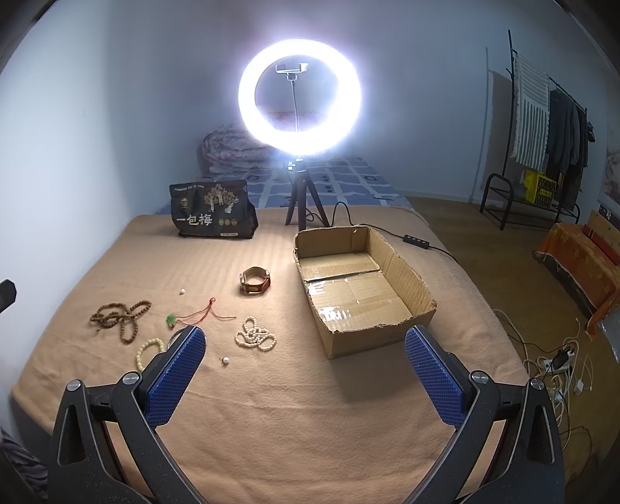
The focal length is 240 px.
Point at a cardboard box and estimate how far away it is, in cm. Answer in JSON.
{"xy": [367, 296], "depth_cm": 40.5}
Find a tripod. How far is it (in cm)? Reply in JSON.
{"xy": [302, 182], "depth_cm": 52.9}
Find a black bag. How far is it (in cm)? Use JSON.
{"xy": [203, 209], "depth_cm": 57.4}
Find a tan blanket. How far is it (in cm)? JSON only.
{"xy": [287, 424], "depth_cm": 23.1}
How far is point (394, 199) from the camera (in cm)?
86.3
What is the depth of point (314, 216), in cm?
69.4
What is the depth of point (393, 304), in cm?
38.1
